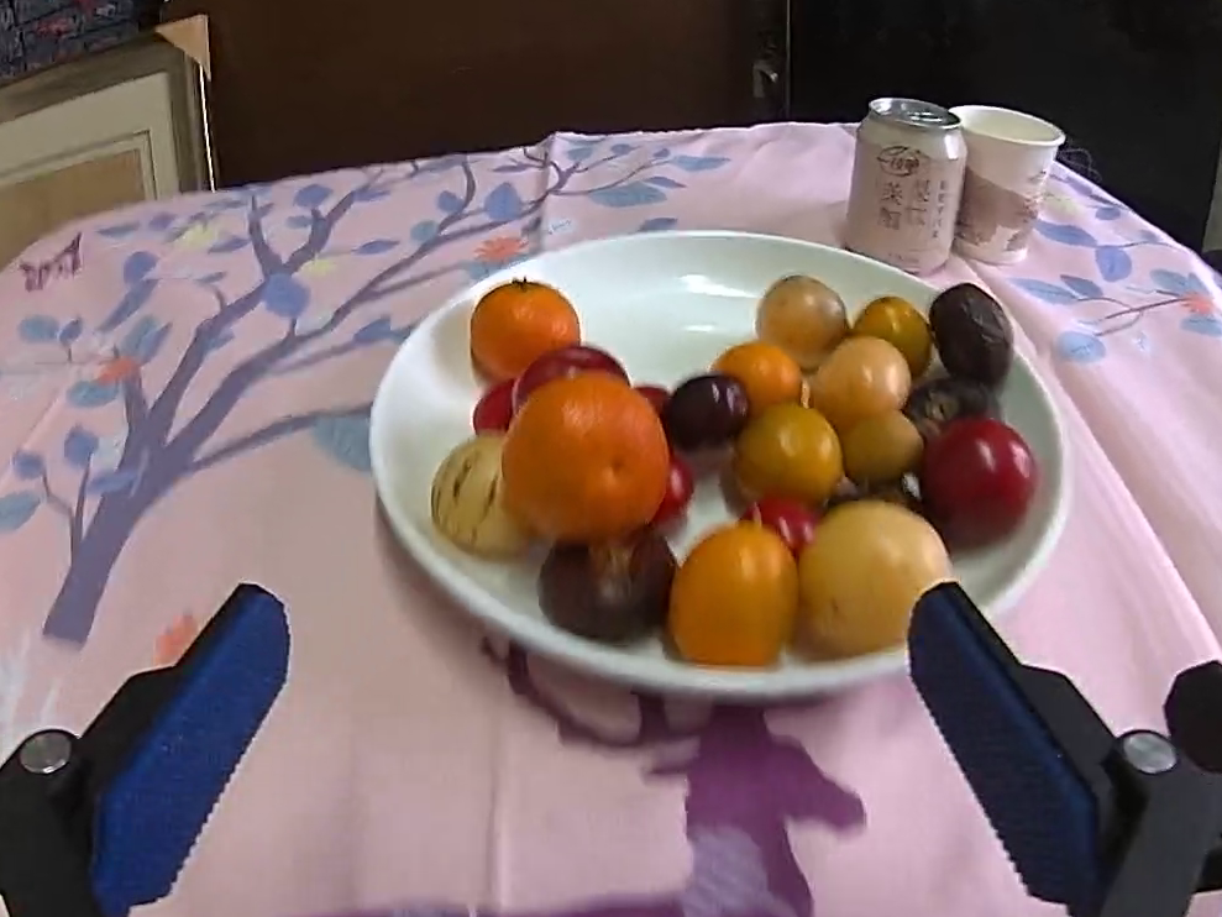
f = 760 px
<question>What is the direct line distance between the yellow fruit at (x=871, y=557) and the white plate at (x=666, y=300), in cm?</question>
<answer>20.7</answer>
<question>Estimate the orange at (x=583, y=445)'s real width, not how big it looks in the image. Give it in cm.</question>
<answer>4.6</answer>
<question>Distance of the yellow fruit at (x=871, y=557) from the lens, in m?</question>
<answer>0.181</answer>
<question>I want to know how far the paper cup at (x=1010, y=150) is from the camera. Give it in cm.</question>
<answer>37.3</answer>
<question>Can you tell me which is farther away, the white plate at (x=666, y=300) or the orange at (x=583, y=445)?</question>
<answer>white plate</answer>
